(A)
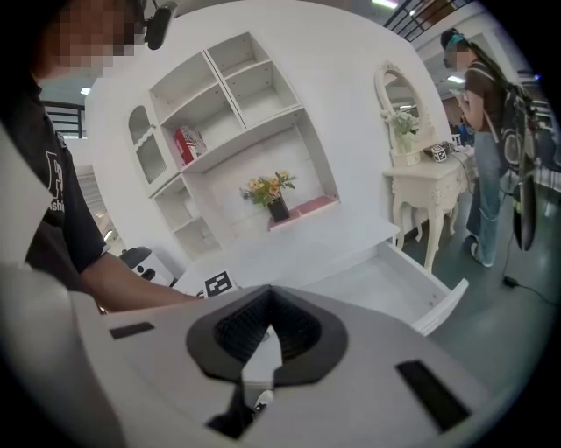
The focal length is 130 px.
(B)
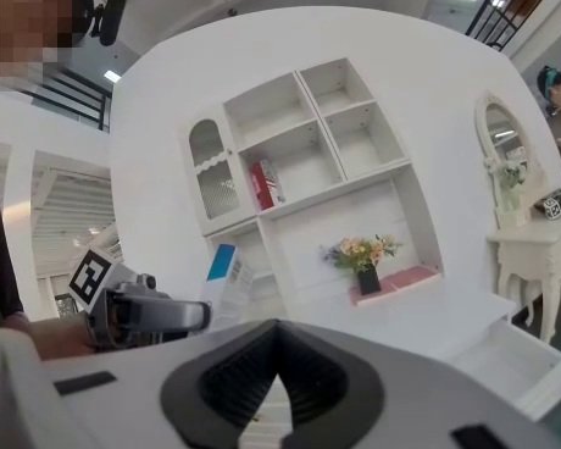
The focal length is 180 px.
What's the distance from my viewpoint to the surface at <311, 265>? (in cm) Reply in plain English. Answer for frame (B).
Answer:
About 97.0 centimeters from the camera.
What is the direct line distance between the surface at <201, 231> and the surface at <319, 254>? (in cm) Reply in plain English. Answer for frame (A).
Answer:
Somewhere around 92.0 centimeters.
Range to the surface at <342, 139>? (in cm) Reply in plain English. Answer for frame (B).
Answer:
Depth: 95.2 centimeters.
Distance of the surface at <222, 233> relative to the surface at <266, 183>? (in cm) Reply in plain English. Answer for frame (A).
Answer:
Close to 43.1 centimeters.
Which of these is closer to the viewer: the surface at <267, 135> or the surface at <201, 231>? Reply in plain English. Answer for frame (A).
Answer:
The surface at <267, 135> sits closer.
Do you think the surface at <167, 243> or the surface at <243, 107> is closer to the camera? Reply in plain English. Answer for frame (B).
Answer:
The surface at <243, 107>, it seems.
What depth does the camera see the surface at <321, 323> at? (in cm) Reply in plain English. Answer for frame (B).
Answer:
Roughly 67.8 centimeters from the viewpoint.
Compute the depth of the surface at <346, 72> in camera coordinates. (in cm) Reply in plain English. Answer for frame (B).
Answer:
About 79.8 centimeters from the camera.
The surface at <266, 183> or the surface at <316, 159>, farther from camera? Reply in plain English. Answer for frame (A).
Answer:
The surface at <316, 159> is the more distant one.
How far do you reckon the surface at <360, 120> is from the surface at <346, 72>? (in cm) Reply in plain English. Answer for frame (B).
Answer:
Approximately 28.7 centimeters.
